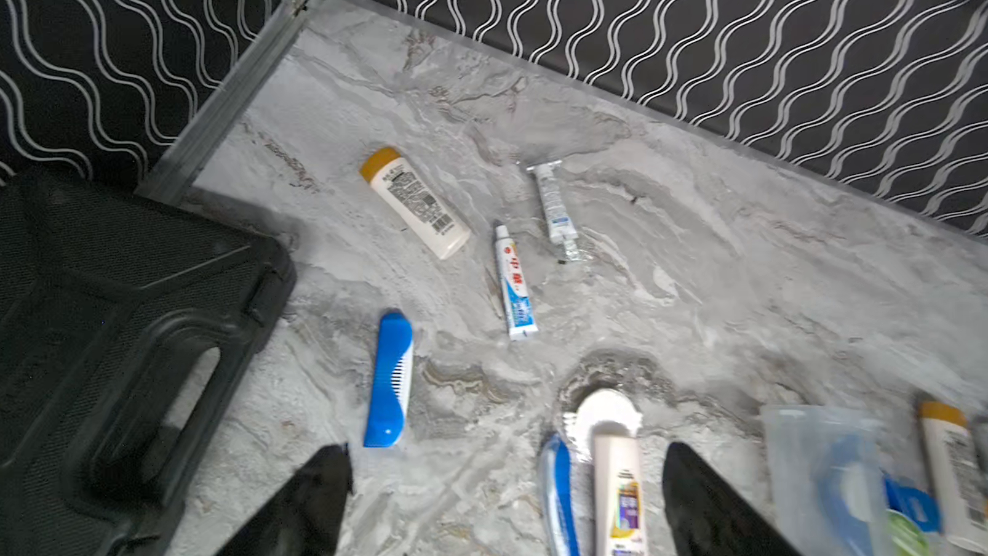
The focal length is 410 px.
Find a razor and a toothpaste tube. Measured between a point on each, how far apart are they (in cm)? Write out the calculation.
Razor: at (553, 208), depth ≈ 43.0 cm
Toothpaste tube: at (517, 285), depth ≈ 39.3 cm
Difference in the image plane ≈ 8.1 cm
Depth difference = 43.0 - 39.3 = 3.7 cm
Total distance = sqrt(difference in the image plane^2 + depth difference^2) = sqrt(8.1^2 + 3.7^2) = 8.9 cm
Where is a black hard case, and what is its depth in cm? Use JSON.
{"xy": [52, 365], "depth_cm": 23.9}
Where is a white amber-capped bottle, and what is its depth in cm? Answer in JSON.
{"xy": [621, 513], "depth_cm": 31.9}
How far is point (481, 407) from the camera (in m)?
0.346
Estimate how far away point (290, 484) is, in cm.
8.0
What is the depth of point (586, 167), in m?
0.493
